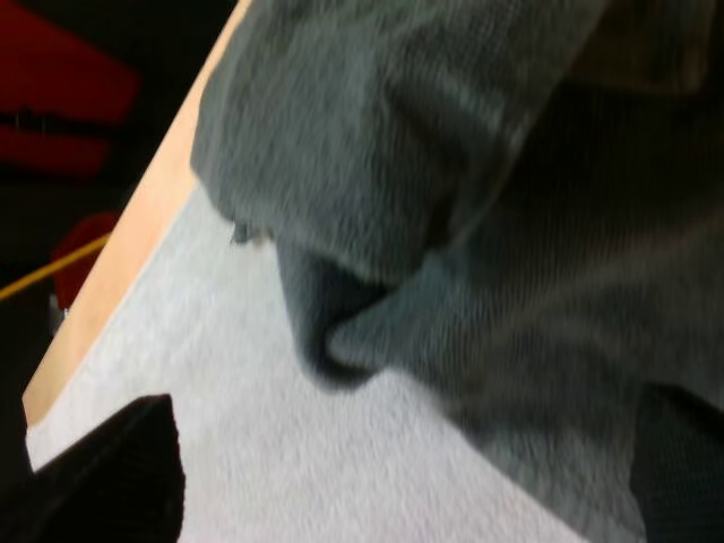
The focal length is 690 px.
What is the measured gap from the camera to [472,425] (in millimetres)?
272

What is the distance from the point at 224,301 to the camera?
0.42 m

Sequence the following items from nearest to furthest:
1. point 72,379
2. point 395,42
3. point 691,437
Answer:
point 691,437 < point 395,42 < point 72,379

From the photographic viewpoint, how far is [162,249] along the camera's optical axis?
0.48 metres

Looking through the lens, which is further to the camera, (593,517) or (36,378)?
(36,378)

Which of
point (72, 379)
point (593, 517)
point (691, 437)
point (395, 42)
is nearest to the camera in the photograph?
point (691, 437)

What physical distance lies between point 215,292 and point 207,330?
0.03 meters

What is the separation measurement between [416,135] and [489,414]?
0.12 metres

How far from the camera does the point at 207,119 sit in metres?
0.30

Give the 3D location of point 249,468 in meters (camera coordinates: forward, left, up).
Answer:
(0.394, 0.069, -0.106)

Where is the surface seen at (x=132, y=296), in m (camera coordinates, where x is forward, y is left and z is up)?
(0.509, 0.174, -0.011)

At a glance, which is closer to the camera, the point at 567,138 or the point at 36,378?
the point at 567,138

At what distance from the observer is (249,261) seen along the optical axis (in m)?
0.40

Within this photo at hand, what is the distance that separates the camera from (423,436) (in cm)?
29.7

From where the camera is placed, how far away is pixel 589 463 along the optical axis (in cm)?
23.6

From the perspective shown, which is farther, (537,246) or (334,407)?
(334,407)

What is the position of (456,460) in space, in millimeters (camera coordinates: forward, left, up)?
(284, -35, -73)

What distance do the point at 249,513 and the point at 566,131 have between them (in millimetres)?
282

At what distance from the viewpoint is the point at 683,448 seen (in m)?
0.09

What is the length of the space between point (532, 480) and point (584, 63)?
146mm

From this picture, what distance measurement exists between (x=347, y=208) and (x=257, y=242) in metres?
0.20

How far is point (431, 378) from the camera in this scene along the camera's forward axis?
24.6cm

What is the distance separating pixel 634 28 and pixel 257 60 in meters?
0.13
